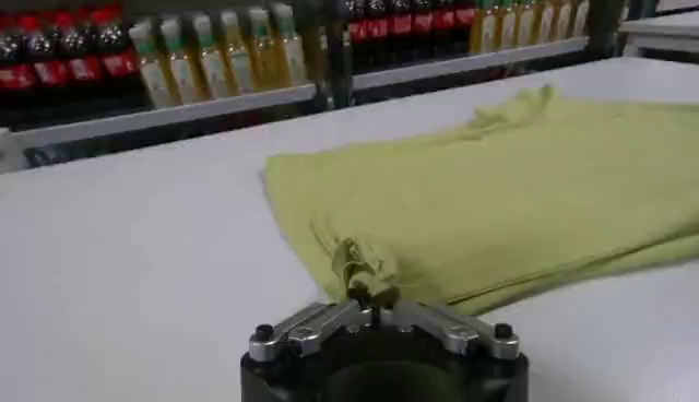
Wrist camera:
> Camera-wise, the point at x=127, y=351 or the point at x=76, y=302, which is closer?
point at x=127, y=351
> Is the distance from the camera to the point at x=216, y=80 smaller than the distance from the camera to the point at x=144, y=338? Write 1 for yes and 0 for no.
0
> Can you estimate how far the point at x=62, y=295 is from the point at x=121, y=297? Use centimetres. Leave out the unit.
4.2
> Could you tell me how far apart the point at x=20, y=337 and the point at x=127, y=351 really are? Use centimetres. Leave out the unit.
7.2
